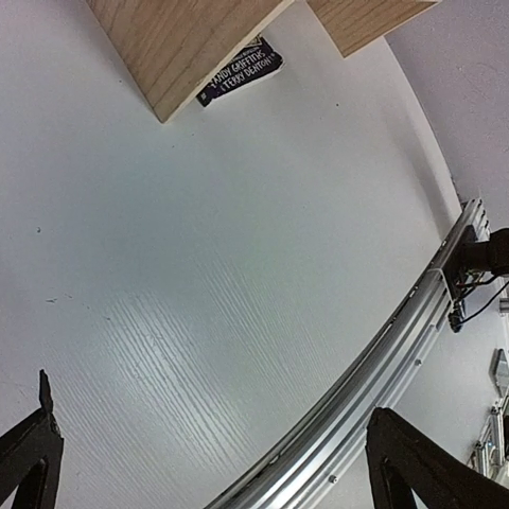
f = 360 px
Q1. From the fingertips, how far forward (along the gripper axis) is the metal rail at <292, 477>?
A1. about 0.155 m

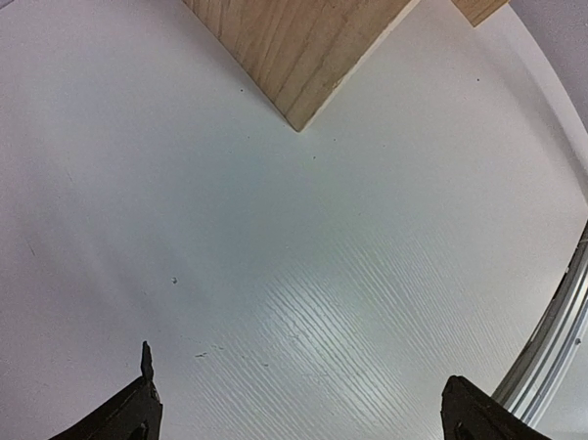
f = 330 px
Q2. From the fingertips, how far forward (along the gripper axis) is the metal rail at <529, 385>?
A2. about 0.158 m

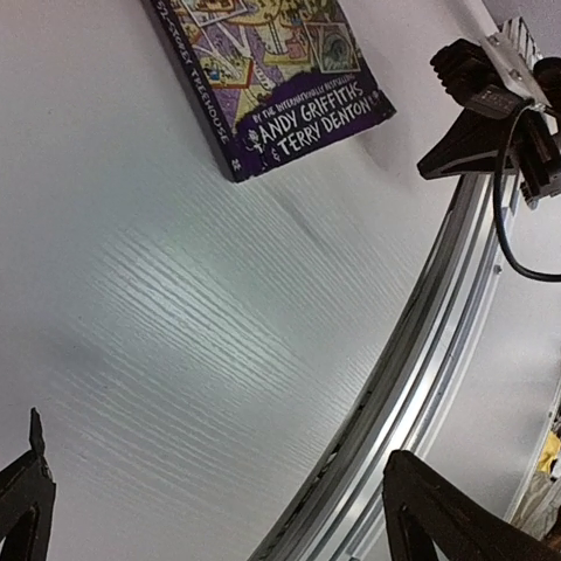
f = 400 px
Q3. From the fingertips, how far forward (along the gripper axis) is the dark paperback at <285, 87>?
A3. about 0.184 m

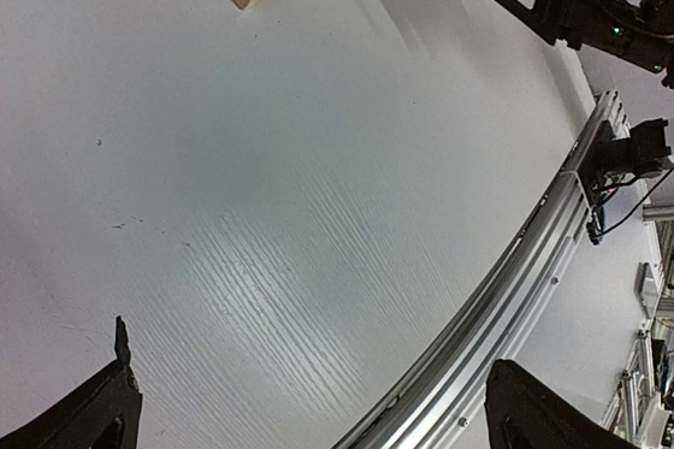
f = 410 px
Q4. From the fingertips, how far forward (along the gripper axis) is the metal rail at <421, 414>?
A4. about 0.165 m

